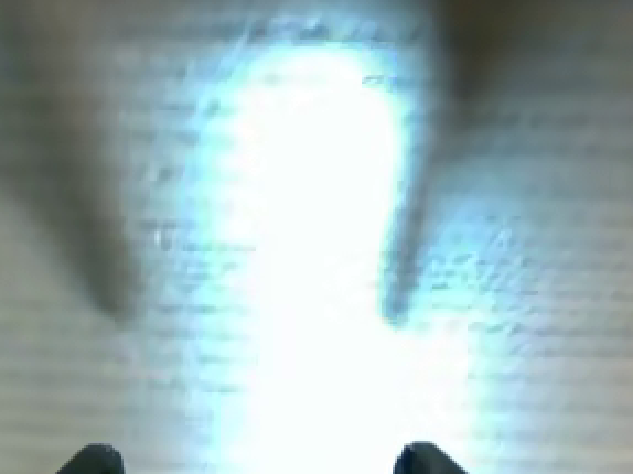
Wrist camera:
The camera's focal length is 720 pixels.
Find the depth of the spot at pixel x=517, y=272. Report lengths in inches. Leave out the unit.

4

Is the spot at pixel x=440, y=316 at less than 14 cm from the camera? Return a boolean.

True

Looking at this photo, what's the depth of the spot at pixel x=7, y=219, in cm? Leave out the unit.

9

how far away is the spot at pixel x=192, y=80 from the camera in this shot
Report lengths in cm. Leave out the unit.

8

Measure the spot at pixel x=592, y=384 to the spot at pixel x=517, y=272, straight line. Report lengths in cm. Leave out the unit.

3

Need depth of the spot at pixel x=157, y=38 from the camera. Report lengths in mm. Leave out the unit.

74

